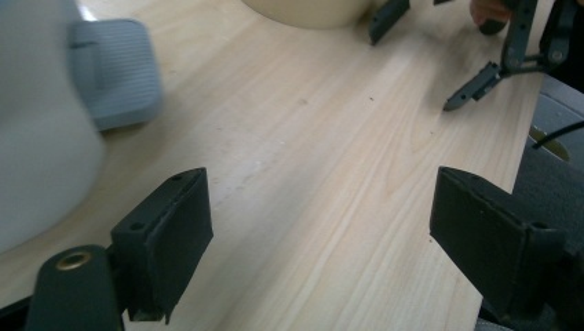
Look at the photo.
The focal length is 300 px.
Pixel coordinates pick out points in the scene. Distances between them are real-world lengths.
Query: Please determine how far apart the spot at pixel (508, 83) and the spot at pixel (115, 128) are.
Result: about 31.0 cm
Query: camera to the spot at pixel (547, 39) distance pls
Result: about 19.4 cm
Query: Let me check the distance from the spot at pixel (453, 162) to the spot at pixel (415, 247).
Result: about 7.3 cm
